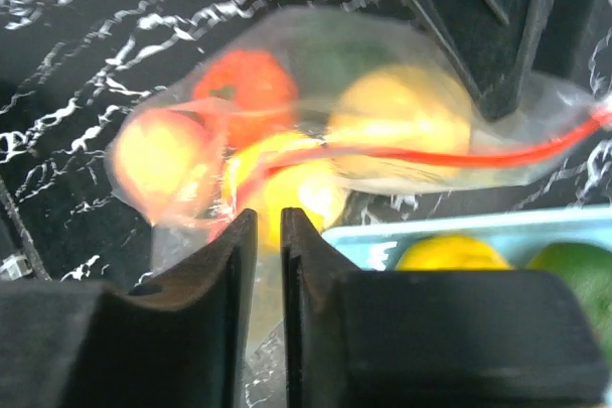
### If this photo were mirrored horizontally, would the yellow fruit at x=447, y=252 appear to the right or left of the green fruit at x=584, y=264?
right

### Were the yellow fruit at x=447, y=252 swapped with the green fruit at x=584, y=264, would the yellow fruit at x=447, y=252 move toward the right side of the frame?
yes

